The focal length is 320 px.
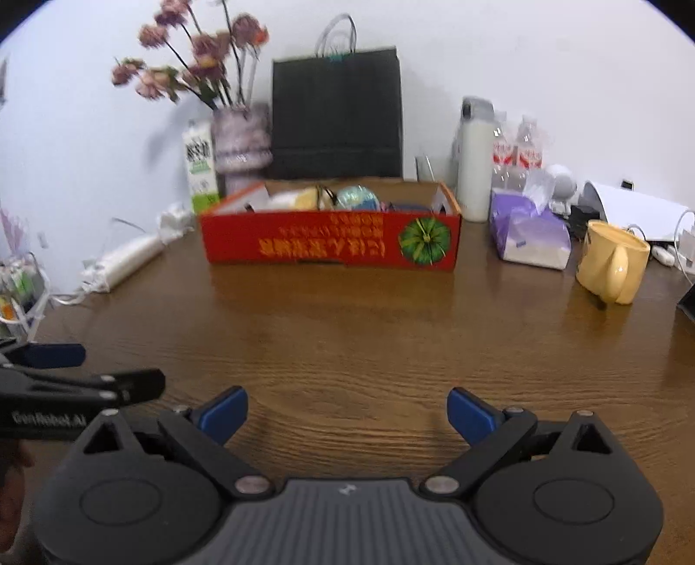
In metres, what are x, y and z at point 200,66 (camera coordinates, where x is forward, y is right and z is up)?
(0.408, -0.268, 0.443)

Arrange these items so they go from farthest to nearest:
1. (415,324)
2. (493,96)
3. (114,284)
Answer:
(493,96), (114,284), (415,324)

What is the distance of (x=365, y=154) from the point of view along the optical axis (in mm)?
545

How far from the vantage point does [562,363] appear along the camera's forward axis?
8.86 inches

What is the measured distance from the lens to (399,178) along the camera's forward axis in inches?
21.90

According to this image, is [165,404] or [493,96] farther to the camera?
[493,96]

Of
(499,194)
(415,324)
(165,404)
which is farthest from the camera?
(499,194)

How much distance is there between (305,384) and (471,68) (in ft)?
2.233

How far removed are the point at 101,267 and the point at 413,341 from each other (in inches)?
17.24

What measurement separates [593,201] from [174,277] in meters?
0.817

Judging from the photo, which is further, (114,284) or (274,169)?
(274,169)

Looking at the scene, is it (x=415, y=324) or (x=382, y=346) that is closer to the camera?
(x=382, y=346)

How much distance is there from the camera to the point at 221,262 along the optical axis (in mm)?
409

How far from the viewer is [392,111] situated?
490 mm

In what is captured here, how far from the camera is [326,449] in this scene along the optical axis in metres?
0.177

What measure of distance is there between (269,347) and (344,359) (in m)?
0.063

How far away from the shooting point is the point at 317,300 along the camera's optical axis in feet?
1.045

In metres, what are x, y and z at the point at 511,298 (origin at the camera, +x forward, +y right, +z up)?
(0.314, 0.172, 0.015)

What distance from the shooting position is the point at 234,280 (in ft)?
1.212

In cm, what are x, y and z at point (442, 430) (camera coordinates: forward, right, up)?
(18.5, 5.7, -7.2)

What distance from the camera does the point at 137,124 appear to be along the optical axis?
2.214ft

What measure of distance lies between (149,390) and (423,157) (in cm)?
60.5

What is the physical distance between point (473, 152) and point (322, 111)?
0.287 meters
